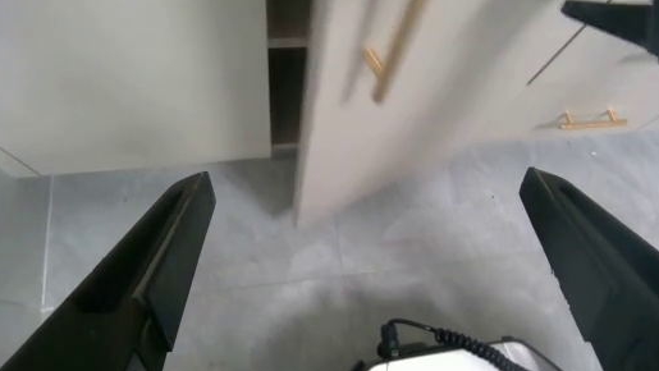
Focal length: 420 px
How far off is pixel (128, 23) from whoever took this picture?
17.2 in

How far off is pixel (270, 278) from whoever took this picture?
32.1 in

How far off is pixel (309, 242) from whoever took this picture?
33.5 in

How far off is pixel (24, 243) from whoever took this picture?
28.1 in

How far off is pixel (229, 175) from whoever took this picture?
34.4 in

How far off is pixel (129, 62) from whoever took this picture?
19.4 in

